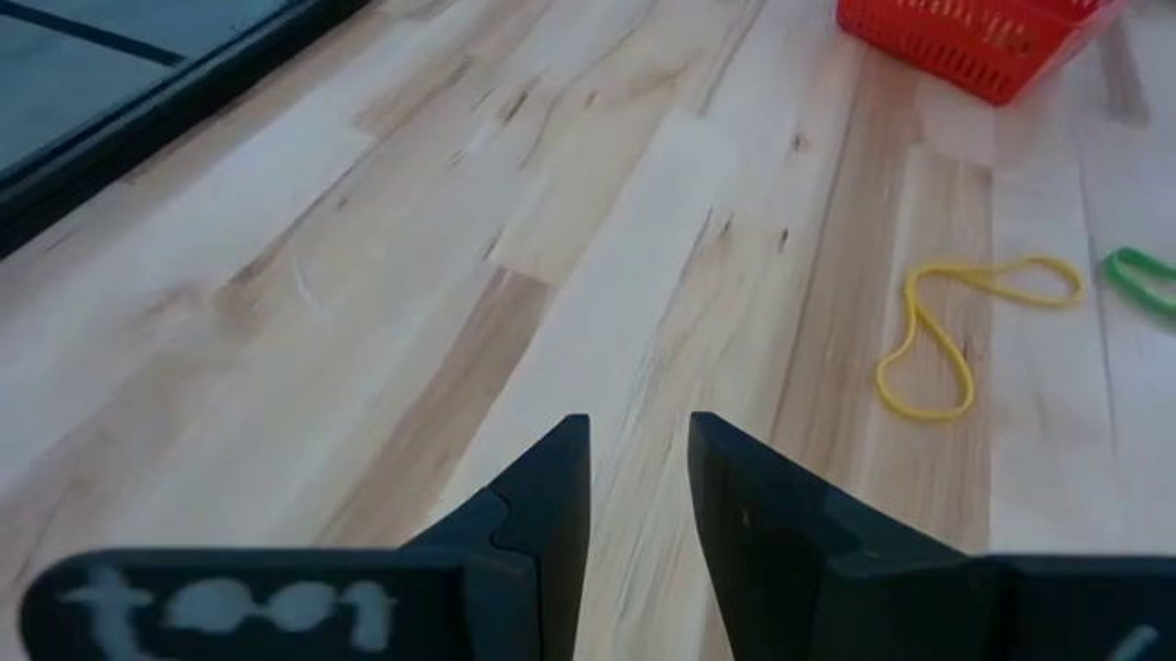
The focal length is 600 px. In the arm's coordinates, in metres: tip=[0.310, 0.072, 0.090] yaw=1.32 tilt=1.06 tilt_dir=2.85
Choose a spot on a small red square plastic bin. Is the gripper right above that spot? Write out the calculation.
Small red square plastic bin: pixel (989, 44)
Where the gripper would land: (608, 603)
Offset right in the picture ≈ 0.220 m
Offset up in the picture ≈ 0.289 m
Picture right, in the arm's axes = (cos(yaw), sin(yaw)) = (cos(1.32), sin(1.32)) = (0.248, 0.969)
Picture up, in the arm's axes = (-sin(yaw), cos(yaw)) = (-0.969, 0.248)
Move = offset right * picture right + offset up * picture up = 0.220 * (0.248, 0.969) + 0.289 * (-0.969, 0.248) = (-0.225, 0.285) m
New position = tip + move = (0.310, 0.072) + (-0.225, 0.285) = (0.085, 0.357) m
Distance to move = sqrt((-0.225)^2 + 0.285^2) = 0.363 m
Lined up (within 0.02 m)? 0.363 >= 0.02, so no
